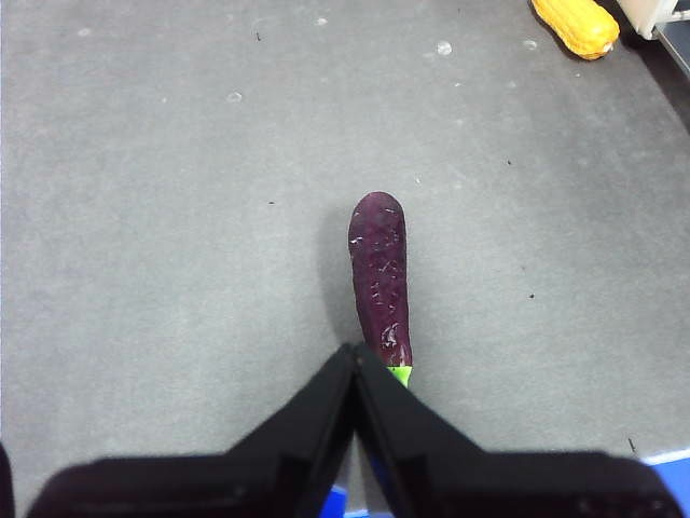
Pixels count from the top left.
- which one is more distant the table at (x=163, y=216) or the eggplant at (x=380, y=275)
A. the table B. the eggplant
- A. the table
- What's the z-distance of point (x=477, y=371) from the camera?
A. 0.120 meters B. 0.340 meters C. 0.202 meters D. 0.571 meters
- B. 0.340 meters
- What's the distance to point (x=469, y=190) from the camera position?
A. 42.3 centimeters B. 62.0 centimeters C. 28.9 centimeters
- A. 42.3 centimeters
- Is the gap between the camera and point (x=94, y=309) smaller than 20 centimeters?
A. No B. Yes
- A. No
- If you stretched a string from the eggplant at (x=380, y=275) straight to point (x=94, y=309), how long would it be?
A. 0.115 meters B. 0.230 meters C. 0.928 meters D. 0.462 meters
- B. 0.230 meters
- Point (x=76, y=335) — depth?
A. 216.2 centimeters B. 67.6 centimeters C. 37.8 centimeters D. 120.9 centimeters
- C. 37.8 centimeters
